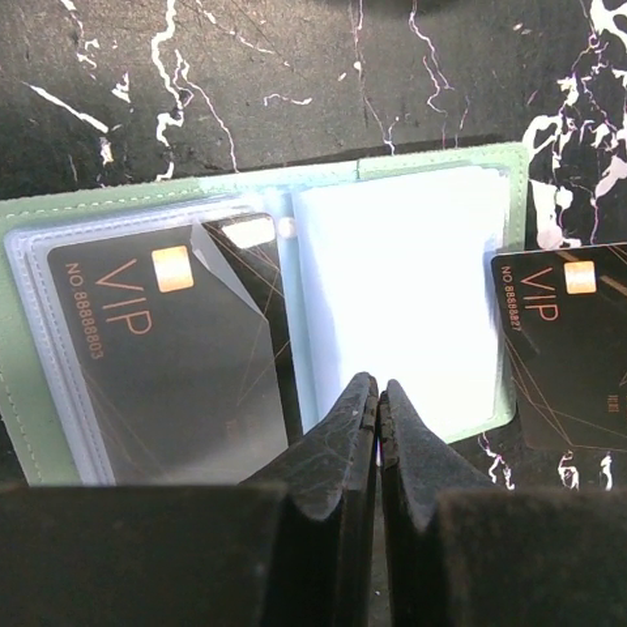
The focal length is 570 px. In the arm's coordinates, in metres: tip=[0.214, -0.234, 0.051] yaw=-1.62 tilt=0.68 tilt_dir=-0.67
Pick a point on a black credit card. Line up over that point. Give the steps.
Black credit card: pixel (589, 299)
Where the gripper would land: (340, 351)
Error right in the image ~ 0.071 m
Error up in the image ~ 0.015 m
Image right, in the arm's axes = (cos(yaw), sin(yaw)) = (cos(-1.62), sin(-1.62)) = (-0.049, -0.999)
Image up, in the arm's axes = (-sin(yaw), cos(yaw)) = (0.999, -0.049)
Move = error right * image right + error up * image up = 0.071 * (-0.049, -0.999) + 0.015 * (0.999, -0.049) = (0.012, -0.072) m
Target = tip + move = (0.214, -0.234) + (0.012, -0.072) = (0.226, -0.306) m
Length of the move = sqrt(0.012**2 + (-0.072)**2) = 0.073 m
Already lined up (within 0.02 m)? 0.073 >= 0.02, so no
